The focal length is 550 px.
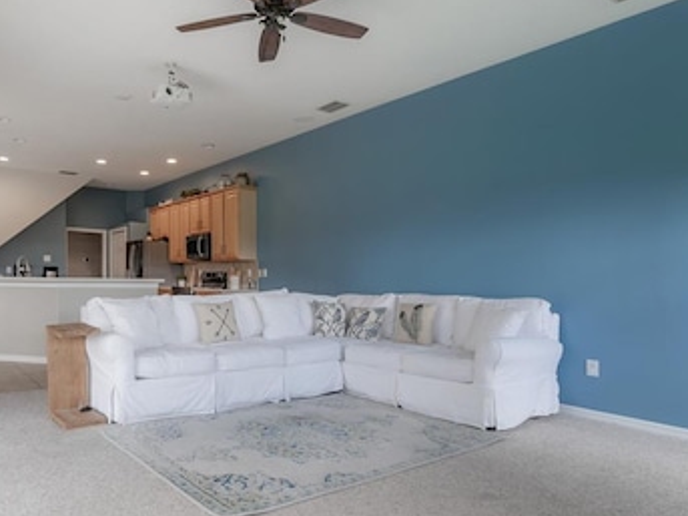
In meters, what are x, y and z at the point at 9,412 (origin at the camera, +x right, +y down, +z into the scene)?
(-2.58, 1.18, 3.73)

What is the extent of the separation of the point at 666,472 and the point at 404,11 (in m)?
3.24

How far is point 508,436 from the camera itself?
3.85m

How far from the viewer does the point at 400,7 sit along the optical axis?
4014mm

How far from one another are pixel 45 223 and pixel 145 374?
7.49 m

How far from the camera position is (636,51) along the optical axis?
4.50 meters

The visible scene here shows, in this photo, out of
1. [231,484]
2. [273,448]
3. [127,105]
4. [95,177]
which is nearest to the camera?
[231,484]

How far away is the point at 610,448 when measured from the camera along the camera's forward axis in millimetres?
3726

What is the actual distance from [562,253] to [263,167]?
4.27 metres

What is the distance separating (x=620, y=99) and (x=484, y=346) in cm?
203

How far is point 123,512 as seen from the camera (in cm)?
218

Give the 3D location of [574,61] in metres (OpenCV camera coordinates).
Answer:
(1.66, -1.45, 4.81)

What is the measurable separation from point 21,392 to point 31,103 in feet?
9.71

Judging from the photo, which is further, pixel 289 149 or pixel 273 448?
pixel 289 149

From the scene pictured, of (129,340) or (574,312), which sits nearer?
(129,340)

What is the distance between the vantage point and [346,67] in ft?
16.5

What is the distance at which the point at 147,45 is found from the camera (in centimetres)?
421

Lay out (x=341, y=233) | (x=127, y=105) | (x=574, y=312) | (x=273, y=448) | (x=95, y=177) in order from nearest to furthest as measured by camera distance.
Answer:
(x=273, y=448) → (x=574, y=312) → (x=127, y=105) → (x=341, y=233) → (x=95, y=177)

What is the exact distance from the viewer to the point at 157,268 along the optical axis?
9706 millimetres

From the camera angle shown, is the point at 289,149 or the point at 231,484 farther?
the point at 289,149

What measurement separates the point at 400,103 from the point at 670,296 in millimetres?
3059

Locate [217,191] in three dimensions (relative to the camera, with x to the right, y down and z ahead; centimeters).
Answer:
(-190, -96, 802)

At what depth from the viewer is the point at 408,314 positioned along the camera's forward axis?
16.4ft
